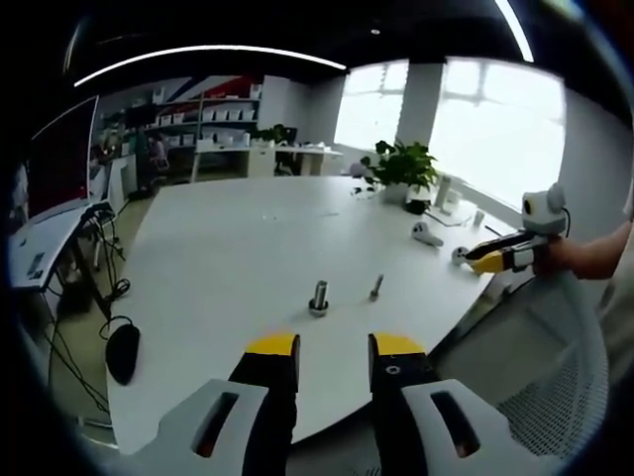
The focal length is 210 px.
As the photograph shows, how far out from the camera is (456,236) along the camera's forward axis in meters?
0.849

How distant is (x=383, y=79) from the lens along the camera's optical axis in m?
3.038

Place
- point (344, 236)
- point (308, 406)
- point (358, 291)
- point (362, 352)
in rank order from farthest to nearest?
1. point (344, 236)
2. point (358, 291)
3. point (362, 352)
4. point (308, 406)

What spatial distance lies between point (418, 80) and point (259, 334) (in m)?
3.598

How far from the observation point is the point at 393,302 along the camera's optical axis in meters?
0.420

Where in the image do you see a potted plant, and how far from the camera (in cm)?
(400, 167), 100.1 cm

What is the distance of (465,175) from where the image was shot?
7.333ft

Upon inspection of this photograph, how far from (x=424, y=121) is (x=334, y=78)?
10.178 ft

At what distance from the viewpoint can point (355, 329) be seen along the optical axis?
1.131 ft

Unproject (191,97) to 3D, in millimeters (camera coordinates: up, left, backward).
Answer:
(3796, 3682, -3595)

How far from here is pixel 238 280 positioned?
0.404 meters

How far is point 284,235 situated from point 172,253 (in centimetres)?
32.5

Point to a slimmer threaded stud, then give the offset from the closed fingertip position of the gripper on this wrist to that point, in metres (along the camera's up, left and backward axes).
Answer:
(375, 289), offset (-0.044, -0.092, -0.288)

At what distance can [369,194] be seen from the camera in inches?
46.41

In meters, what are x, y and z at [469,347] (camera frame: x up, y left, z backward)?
(-0.186, -0.243, -0.279)

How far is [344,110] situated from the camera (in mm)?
4057

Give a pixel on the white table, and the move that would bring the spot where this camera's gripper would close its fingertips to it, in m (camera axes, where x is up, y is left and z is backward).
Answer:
(229, 248), offset (0.035, 0.260, -0.370)

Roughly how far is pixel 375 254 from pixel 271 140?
3.489m

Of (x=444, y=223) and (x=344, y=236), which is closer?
(x=344, y=236)

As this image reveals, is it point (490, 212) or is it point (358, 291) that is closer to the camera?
point (358, 291)
